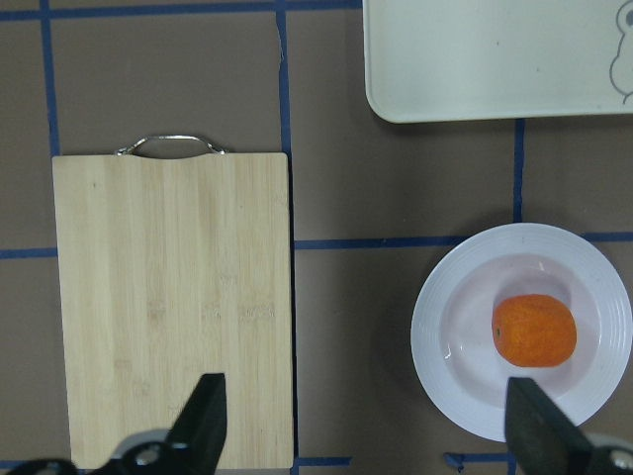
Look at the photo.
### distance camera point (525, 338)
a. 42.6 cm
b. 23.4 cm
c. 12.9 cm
a. 42.6 cm

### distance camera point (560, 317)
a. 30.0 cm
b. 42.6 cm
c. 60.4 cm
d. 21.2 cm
b. 42.6 cm

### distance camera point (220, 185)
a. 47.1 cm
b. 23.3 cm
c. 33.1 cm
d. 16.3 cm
a. 47.1 cm

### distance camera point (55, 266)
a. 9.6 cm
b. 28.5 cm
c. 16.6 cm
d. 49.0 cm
d. 49.0 cm

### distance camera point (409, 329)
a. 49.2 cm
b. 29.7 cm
a. 49.2 cm

